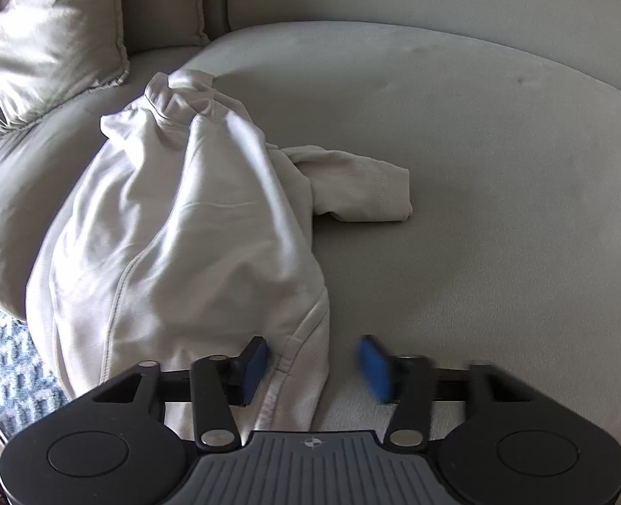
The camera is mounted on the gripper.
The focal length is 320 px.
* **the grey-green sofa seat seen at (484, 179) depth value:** 25.2 cm.
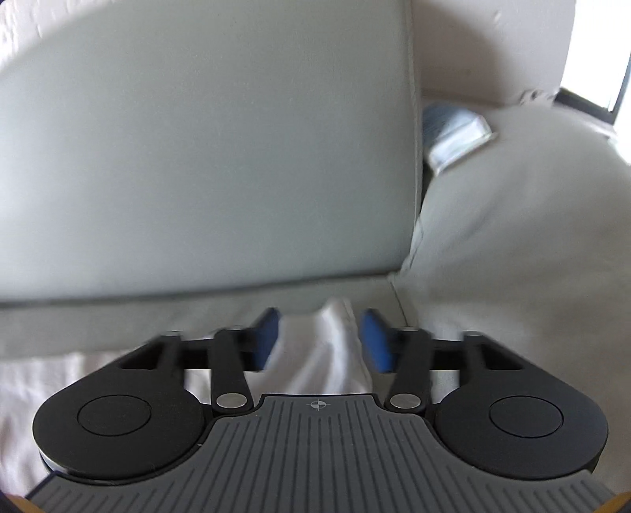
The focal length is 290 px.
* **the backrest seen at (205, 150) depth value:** 20.7 cm.
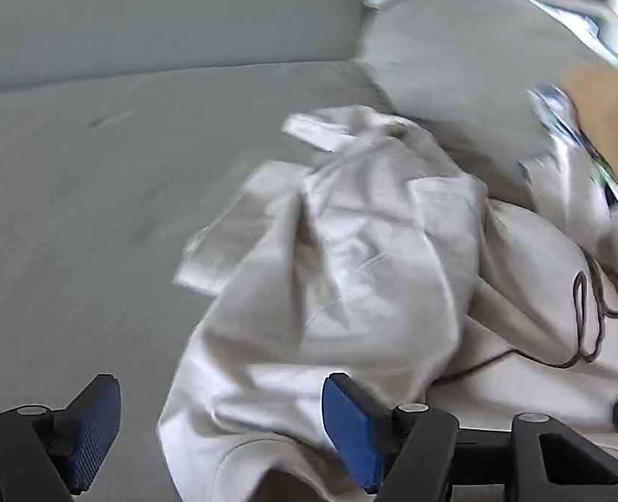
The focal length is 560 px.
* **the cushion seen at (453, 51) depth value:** 63.8 cm.
